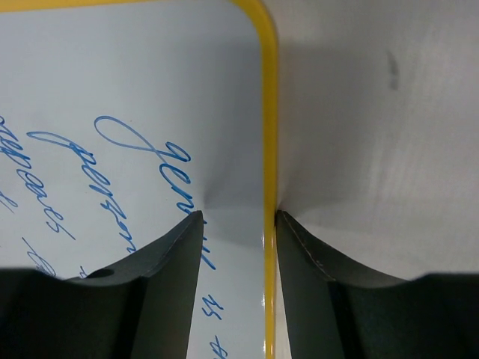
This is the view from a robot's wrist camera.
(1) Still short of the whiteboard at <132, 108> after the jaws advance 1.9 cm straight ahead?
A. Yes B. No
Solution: A
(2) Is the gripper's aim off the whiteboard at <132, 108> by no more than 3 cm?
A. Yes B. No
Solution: B
